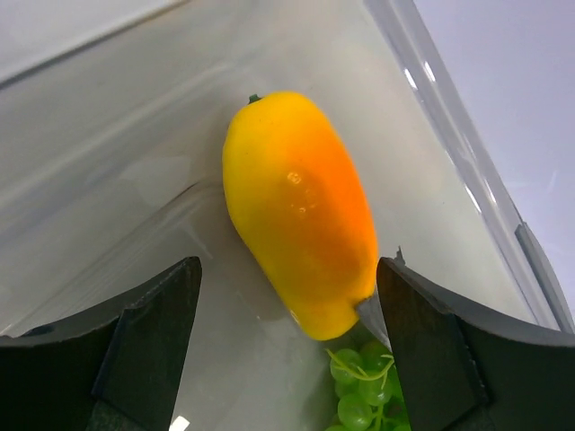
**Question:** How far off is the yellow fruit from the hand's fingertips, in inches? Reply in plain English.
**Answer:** Distance from the claw tips to the yellow fruit is estimated at 1.1 inches.

